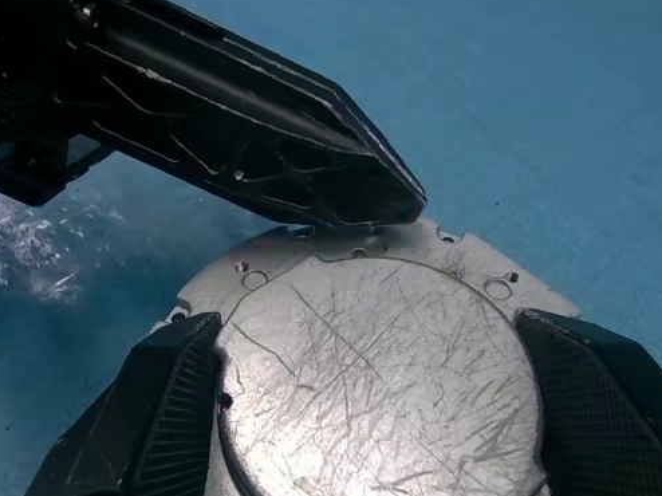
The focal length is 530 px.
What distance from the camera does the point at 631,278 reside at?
0.167m

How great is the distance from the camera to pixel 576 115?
21.7cm

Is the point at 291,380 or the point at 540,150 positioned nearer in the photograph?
the point at 291,380

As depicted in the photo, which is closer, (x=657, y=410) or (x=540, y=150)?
(x=657, y=410)

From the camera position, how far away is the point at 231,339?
9.6 centimetres

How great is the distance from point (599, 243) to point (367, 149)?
11.0cm

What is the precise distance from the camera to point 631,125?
21.5 centimetres

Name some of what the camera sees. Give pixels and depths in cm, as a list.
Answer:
- lid (374, 397): 8.9 cm

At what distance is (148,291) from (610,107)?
0.194 m

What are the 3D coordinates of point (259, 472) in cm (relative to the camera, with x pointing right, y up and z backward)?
(-1.1, -3.5, -8.1)

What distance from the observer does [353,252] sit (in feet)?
0.373

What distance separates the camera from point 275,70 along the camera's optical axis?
99 mm

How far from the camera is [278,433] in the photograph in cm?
8.5

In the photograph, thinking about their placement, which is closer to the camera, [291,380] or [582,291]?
[291,380]

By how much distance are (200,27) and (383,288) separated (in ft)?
0.195

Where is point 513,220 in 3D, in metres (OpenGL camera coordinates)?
(0.061, 0.009, -0.179)

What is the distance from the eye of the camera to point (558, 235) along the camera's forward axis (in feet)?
0.578

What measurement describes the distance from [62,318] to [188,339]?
8.1 centimetres
